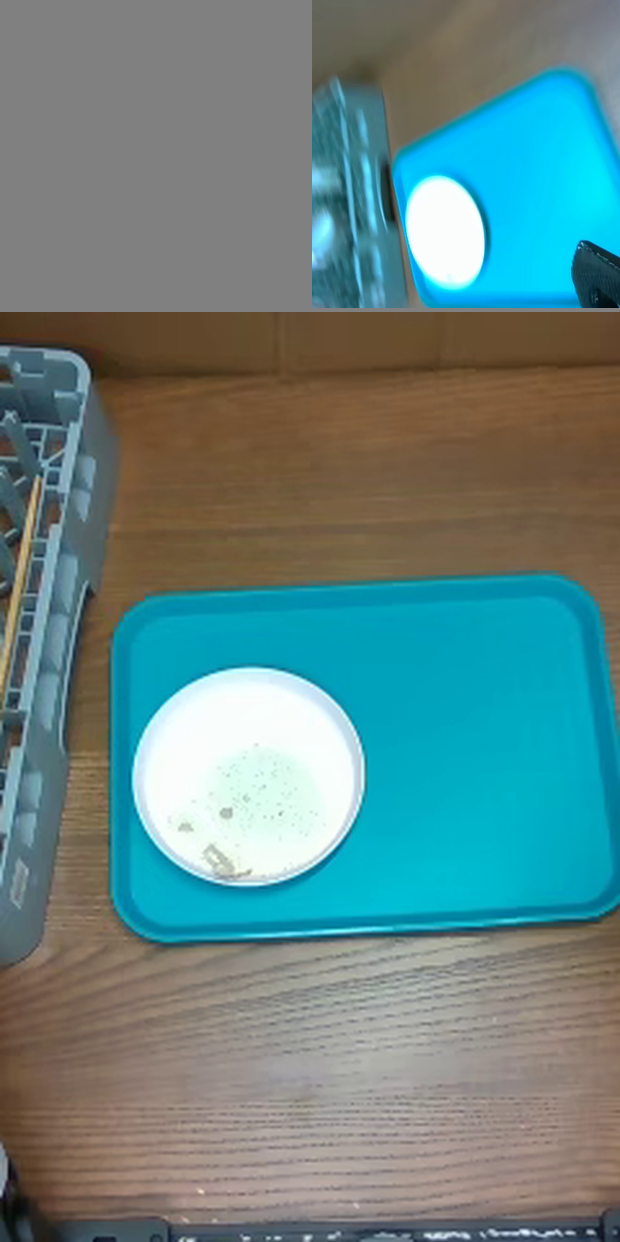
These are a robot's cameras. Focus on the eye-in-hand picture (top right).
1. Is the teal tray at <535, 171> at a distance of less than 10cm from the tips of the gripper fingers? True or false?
false
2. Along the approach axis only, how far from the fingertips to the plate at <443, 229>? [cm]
33.5
